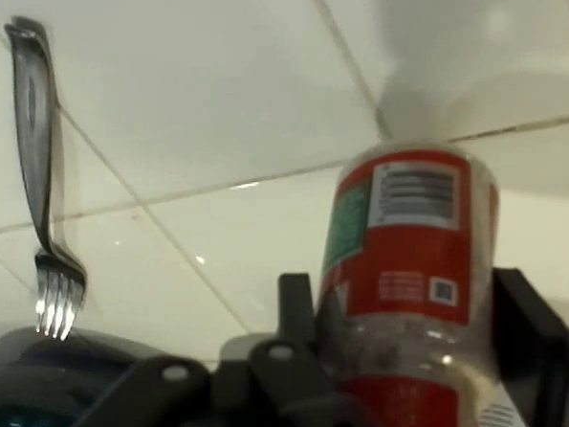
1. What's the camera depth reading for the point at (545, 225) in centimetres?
approx. 24.2 centimetres
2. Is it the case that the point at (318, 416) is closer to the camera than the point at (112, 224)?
yes
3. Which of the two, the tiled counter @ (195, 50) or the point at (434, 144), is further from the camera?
the tiled counter @ (195, 50)
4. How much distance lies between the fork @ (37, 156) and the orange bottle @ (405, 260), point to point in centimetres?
approx. 18.4 centimetres
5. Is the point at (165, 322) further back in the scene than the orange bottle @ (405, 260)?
yes
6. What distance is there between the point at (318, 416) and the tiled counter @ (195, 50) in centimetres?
approx. 15.6 centimetres
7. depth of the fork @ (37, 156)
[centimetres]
approx. 28.2 centimetres
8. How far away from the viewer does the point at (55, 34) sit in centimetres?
approx. 23.8 centimetres
